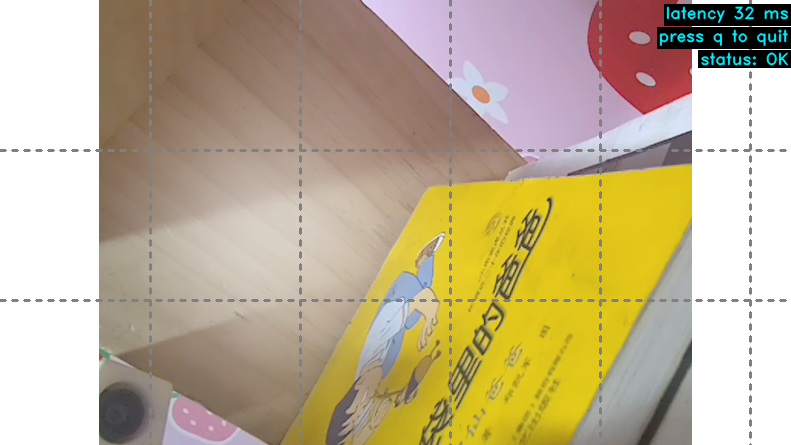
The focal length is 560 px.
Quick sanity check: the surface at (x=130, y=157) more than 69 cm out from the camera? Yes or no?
No
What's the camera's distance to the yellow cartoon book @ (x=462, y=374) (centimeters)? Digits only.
16.3
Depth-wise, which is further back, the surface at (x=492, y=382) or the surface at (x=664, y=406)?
surface at (x=492, y=382)
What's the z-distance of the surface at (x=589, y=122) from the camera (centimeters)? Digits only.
45.6
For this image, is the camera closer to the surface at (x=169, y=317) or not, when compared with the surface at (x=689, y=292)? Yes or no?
No
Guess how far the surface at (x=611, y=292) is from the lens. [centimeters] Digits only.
11.9
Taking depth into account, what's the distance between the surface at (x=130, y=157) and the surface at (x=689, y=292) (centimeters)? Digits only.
25.1
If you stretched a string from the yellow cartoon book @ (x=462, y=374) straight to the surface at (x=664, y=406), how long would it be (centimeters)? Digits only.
7.2
